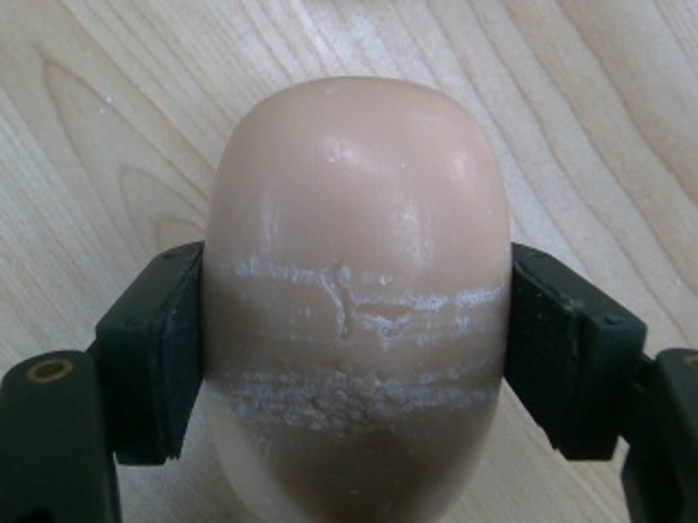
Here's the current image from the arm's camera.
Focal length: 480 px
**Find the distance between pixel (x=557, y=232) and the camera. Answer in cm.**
12.6 centimeters.

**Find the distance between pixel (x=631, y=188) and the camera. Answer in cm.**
12.6 centimeters.

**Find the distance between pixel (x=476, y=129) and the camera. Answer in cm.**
8.6 centimeters.

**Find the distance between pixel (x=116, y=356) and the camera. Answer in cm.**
6.5 centimeters.

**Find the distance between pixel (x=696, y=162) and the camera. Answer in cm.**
12.6 centimeters.

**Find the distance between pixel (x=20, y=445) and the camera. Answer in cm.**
5.2 centimeters.

